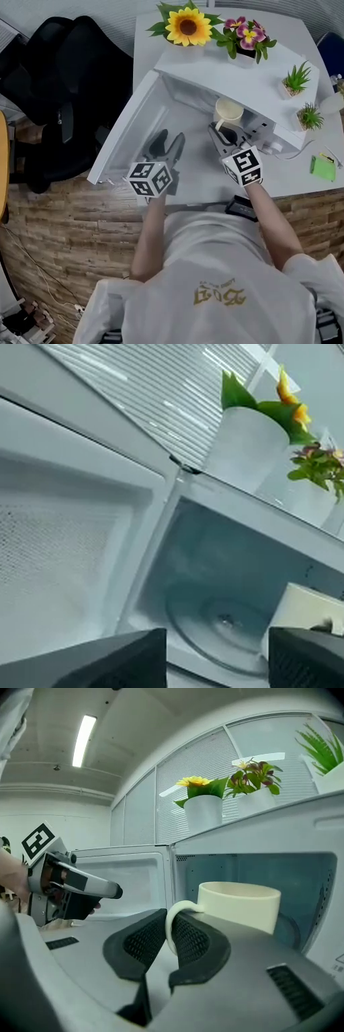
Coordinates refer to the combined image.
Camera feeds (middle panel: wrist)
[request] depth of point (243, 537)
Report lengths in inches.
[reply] Around 18.2 in
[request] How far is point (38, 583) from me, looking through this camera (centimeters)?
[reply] Around 12.3 cm
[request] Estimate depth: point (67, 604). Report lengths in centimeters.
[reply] Around 15.9 cm
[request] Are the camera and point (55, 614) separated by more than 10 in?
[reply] Nope
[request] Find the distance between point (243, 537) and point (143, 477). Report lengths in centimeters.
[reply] Around 36.3 cm
